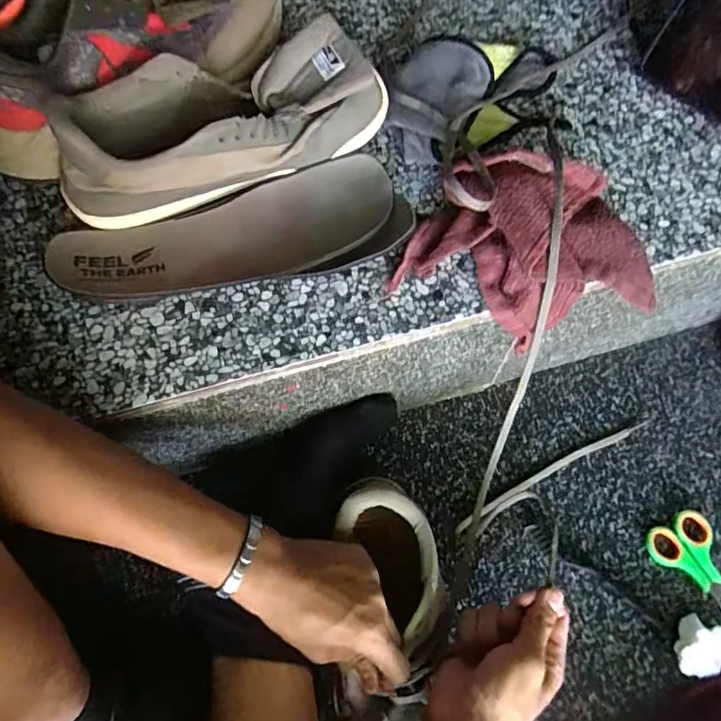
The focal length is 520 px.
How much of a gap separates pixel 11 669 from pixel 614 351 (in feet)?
1.895

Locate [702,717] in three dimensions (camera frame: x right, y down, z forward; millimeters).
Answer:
(283, 295, 426)

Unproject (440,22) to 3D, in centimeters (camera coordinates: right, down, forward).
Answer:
(8.5, -36.1, 55.0)

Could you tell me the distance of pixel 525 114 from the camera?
0.494 meters

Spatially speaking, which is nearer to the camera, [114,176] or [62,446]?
[62,446]

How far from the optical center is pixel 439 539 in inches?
19.69

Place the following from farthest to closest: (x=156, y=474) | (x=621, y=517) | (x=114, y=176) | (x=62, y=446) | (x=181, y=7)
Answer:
(x=621, y=517) → (x=181, y=7) → (x=114, y=176) → (x=156, y=474) → (x=62, y=446)

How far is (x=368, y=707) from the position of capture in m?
0.416

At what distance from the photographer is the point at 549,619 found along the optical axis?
39.2cm

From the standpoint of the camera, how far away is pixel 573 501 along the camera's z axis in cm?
51.3

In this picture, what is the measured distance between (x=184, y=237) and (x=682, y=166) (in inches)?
17.28

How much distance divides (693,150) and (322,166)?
0.332m

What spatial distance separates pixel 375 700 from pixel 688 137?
1.838ft

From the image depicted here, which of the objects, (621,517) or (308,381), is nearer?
(308,381)

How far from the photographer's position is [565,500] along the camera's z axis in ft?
1.688

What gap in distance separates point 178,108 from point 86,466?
0.988 feet

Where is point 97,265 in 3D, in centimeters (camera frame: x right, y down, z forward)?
(-21.2, -7.6, 41.5)

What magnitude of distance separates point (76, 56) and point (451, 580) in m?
0.545

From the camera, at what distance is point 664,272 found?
0.431 metres

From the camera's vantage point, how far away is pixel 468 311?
1.330 ft

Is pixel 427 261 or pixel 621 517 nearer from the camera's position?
pixel 427 261

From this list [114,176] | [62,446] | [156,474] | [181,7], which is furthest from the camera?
[181,7]

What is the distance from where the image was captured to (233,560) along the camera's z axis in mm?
352
